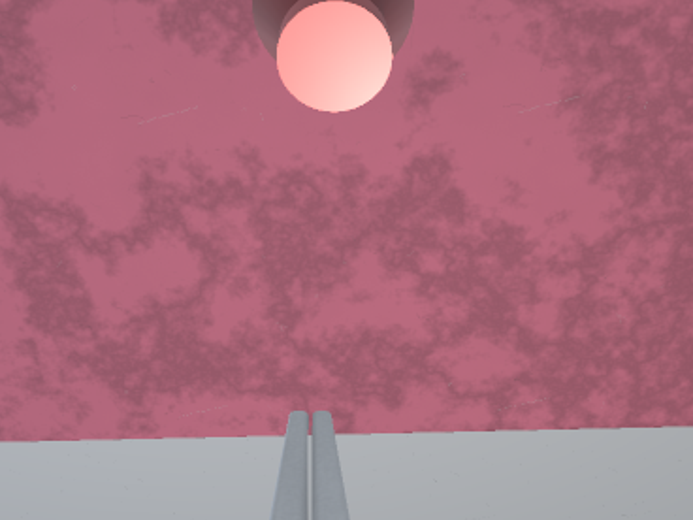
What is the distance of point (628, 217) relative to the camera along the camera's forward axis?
43.2 cm

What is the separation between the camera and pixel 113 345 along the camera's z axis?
0.466m

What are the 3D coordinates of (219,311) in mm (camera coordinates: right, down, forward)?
(-65, 26, 456)

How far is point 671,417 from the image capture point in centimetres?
49.8

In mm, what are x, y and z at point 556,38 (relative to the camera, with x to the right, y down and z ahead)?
(91, -96, 384)

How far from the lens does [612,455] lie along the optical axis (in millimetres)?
1521

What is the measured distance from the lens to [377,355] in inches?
18.61

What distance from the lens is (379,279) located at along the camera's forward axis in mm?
448

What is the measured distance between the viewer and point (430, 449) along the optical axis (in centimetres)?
150.8

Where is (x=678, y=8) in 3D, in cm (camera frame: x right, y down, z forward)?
(14.2, -10.8, 37.9)

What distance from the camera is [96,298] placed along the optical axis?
1.479ft

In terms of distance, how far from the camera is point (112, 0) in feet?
1.218
